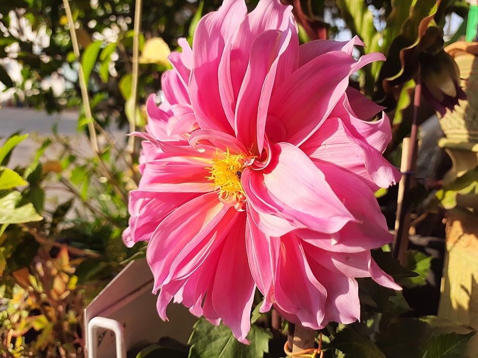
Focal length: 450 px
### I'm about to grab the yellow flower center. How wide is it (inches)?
around 0.8 in

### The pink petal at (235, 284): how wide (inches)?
around 0.9 in

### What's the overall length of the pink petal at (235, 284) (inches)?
around 2.9 in

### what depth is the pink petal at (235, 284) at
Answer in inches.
around 10.0 in

